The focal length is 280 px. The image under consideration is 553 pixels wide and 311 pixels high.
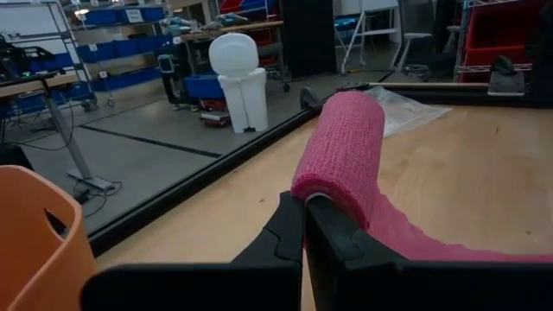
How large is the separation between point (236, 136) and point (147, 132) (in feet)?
4.041

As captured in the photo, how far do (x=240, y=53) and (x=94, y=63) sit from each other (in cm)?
351.6

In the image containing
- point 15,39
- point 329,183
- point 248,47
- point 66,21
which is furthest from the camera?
point 66,21

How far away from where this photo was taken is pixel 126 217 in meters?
0.302

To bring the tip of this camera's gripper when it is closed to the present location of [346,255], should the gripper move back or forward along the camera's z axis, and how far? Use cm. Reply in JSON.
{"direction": "back", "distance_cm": 4.9}

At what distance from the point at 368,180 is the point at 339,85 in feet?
13.312

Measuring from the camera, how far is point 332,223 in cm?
7.7

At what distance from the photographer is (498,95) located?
0.484m

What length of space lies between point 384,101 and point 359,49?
473.2 centimetres

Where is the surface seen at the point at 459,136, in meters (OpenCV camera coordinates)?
(0.266, -0.032, 0.408)

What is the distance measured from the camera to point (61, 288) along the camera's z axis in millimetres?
97

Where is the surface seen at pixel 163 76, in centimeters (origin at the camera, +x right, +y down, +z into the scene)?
(-155.4, -110.8, 378.0)

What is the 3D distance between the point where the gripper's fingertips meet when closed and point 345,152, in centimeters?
2.7

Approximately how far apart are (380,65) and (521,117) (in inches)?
181.75

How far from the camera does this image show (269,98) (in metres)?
3.804

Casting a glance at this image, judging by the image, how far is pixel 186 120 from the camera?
3.519 m

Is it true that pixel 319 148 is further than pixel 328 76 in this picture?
No

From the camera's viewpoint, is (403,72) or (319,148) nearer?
(319,148)

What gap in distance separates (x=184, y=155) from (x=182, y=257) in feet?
7.804

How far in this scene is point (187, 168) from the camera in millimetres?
2263

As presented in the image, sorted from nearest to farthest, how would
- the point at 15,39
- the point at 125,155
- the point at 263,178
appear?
the point at 263,178 < the point at 125,155 < the point at 15,39

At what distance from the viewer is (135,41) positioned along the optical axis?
476.2cm

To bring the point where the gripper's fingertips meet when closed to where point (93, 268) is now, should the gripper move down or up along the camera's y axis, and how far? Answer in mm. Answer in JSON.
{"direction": "down", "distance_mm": 29}

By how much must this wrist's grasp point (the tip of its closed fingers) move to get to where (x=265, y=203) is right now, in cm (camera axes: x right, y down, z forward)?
(-2.5, 3.3, 21.1)

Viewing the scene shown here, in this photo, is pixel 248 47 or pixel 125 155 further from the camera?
pixel 125 155

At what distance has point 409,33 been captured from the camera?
2.587m

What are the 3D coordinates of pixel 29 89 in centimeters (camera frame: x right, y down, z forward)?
(-148.0, -40.9, 165.0)
